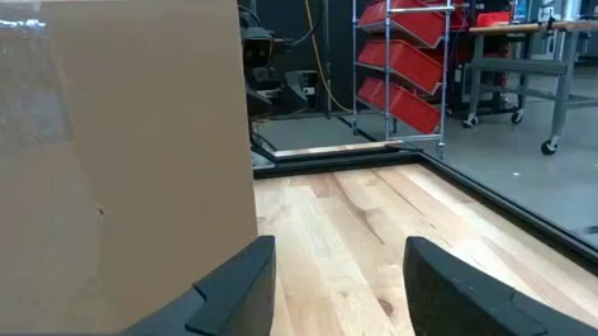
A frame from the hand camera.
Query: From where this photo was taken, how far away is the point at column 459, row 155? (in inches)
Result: 129.5 in.
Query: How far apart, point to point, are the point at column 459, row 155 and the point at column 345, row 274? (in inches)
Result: 122.6 in.
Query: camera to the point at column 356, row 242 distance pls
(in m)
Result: 0.505 m.
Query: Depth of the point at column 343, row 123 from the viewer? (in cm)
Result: 437.0 cm.
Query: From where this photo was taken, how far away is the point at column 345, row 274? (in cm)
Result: 44.1 cm.
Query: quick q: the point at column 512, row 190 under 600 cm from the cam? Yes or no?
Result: Yes.
